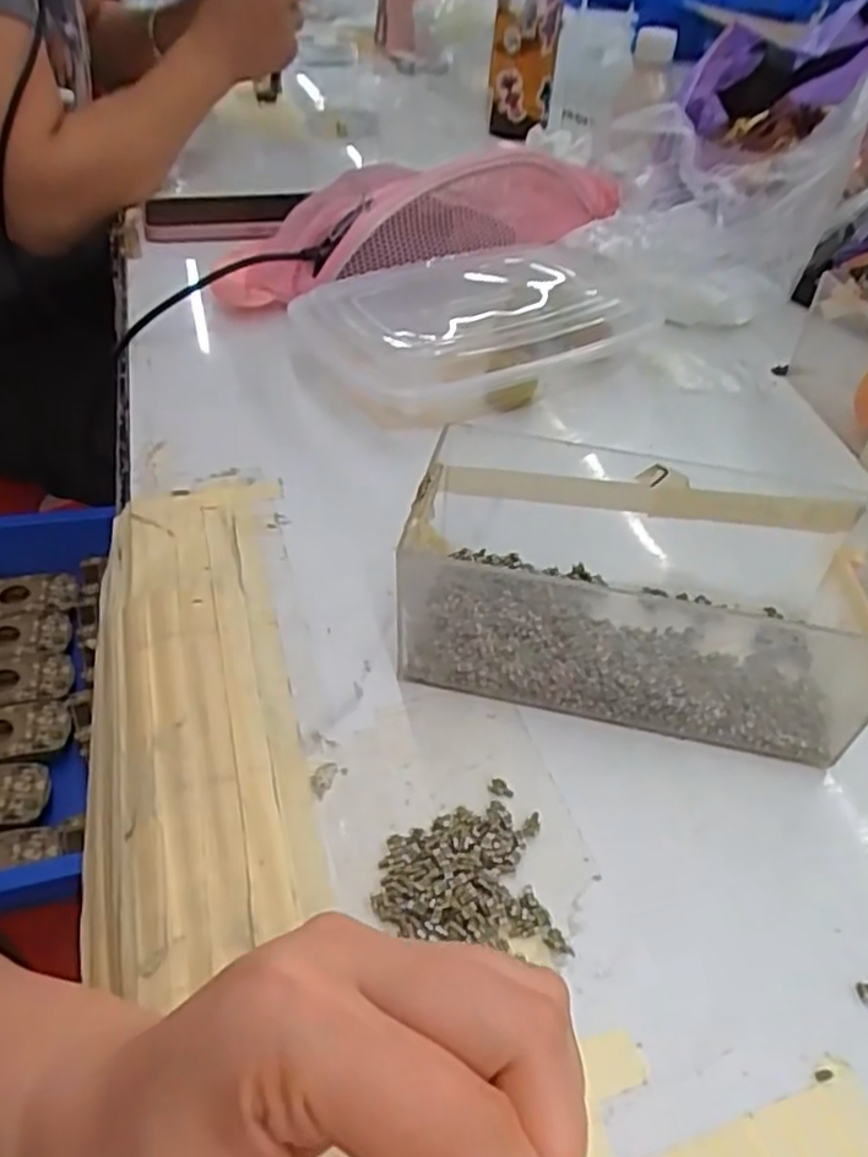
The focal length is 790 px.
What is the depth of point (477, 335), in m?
0.47
